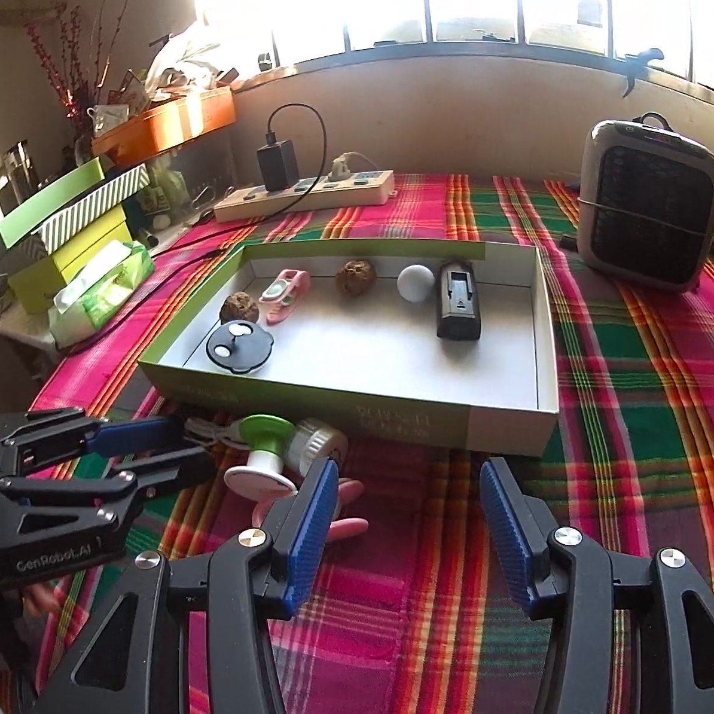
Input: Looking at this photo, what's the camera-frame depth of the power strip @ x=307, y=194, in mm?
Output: Roughly 408 mm.
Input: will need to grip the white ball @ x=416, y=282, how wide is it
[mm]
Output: Roughly 26 mm.
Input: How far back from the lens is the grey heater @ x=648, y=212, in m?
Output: Roughly 0.209 m.
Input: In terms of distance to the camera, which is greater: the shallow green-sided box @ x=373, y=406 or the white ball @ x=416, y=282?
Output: The white ball.
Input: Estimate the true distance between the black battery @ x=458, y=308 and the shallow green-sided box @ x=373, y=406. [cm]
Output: Roughly 8.9 cm.
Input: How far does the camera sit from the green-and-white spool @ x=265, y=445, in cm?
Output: Roughly 15.4 cm.
